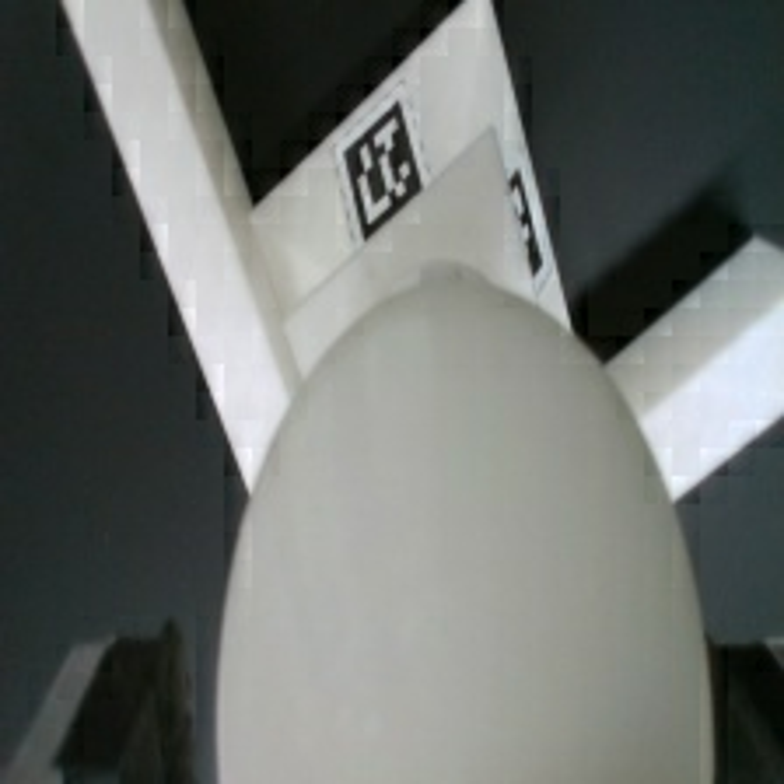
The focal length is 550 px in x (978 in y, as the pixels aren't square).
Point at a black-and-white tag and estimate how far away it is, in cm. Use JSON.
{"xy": [379, 159], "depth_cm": 17.0}
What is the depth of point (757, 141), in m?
0.188
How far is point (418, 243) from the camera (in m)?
0.128
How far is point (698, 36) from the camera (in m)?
0.182
